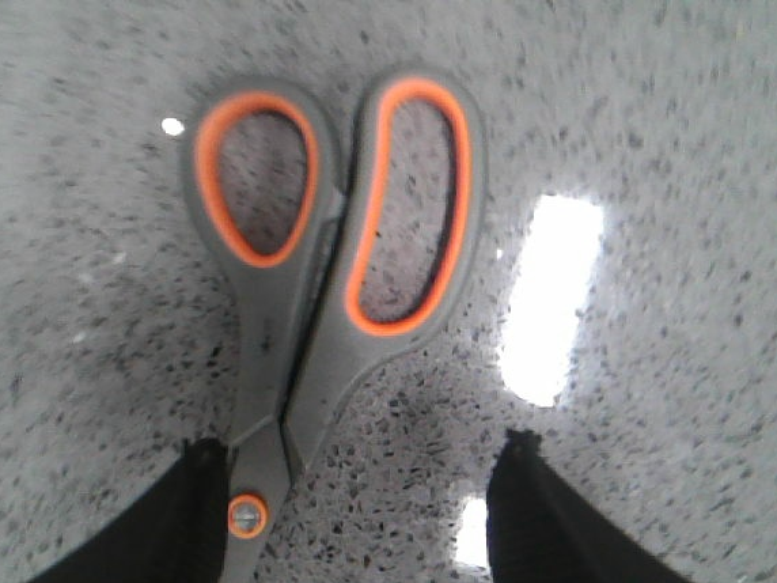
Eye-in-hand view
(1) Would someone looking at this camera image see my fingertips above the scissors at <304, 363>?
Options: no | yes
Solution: no
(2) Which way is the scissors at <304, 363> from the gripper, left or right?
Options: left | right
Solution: left
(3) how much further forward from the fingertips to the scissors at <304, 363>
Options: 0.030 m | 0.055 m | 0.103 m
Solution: 0.055 m
